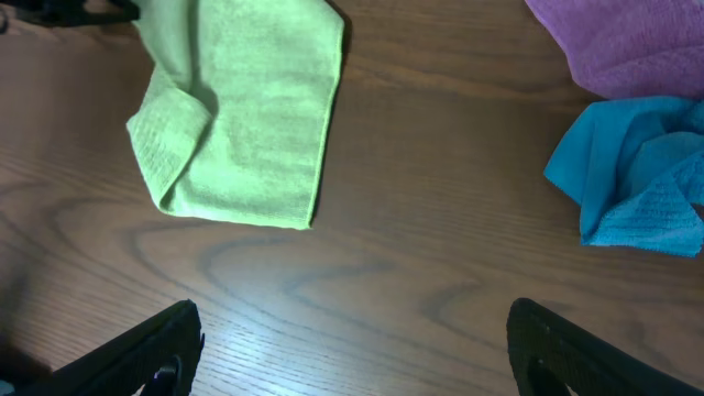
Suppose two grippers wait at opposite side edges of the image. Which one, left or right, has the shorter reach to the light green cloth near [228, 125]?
left

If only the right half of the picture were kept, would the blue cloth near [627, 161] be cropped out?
no

